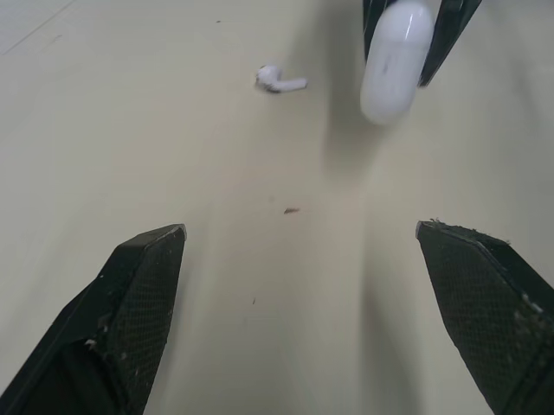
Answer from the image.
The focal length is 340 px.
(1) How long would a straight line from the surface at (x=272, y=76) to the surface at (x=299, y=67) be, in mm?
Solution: I'd say 25 millimetres.
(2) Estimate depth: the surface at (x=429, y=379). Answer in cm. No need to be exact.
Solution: Approximately 10 centimetres.
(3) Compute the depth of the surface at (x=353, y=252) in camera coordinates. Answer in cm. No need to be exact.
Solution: About 13 centimetres from the camera.
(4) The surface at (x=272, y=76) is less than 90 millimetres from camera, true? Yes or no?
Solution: no
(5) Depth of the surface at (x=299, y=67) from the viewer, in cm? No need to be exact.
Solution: About 20 centimetres from the camera.
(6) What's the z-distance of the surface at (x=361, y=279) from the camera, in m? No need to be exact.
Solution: It's roughly 0.12 metres from the lens.
